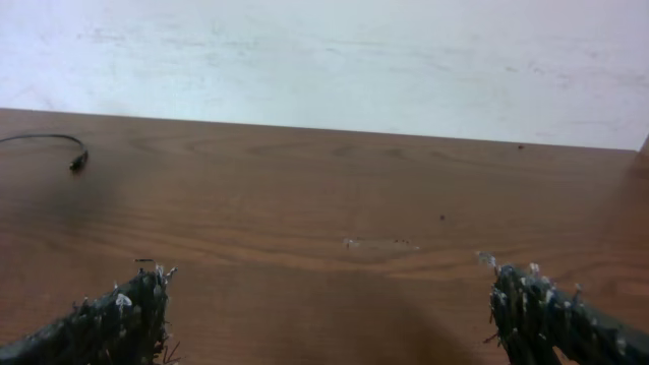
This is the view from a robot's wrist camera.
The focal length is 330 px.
The camera's distance to the surface at [419, 292] comes out to 30.9cm.
The surface at [482, 74] sits 55.6cm from the camera.
From the viewpoint of this photo, the surface at [359, 224] is 38.8cm away.
The surface at [602, 146] lies at a distance from the surface at [482, 74] of about 28.0cm.
The camera is separated from the surface at [299, 43] by 54.4cm.
The surface at [91, 47] lies at roughly 56.5cm from the camera.
